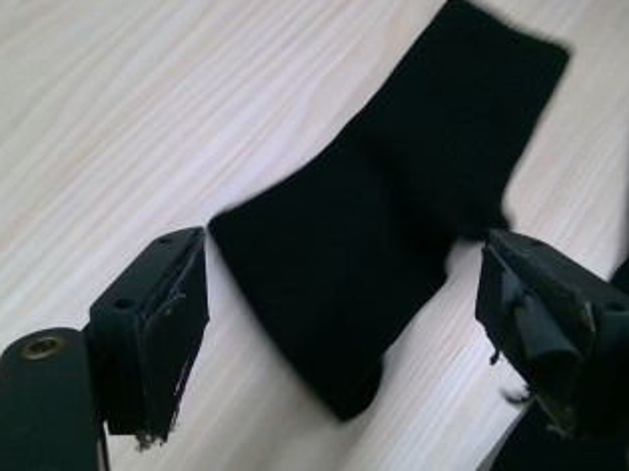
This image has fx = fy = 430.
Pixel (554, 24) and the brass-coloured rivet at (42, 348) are 0.286 meters apart.
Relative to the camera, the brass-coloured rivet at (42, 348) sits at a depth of 0.066 meters.
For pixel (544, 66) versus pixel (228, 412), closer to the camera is pixel (228, 412).
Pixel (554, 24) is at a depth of 0.244 meters.
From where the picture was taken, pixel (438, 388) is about 0.165 meters away.
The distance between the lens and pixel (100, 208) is 0.189 meters.
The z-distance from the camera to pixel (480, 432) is 0.160 meters.
